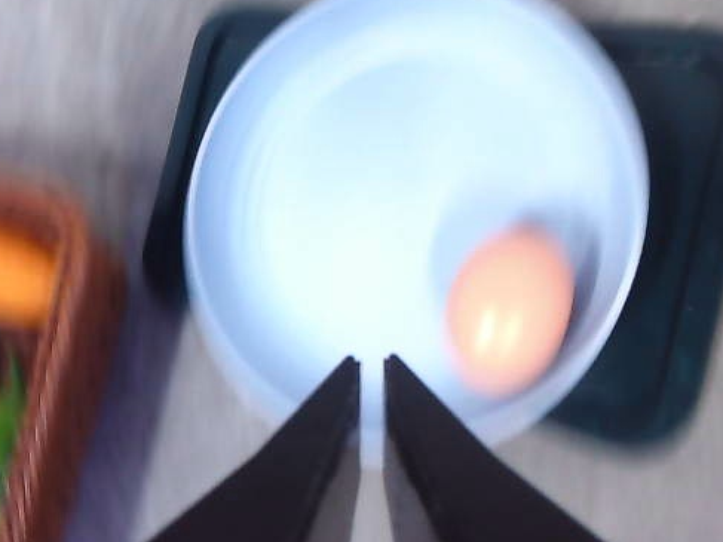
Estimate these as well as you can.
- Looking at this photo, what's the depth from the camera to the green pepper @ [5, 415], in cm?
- I'd say 33.4 cm.
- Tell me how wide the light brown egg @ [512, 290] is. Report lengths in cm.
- 4.1 cm wide.
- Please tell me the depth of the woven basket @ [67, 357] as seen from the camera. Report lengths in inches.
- 11.9 in, roughly.
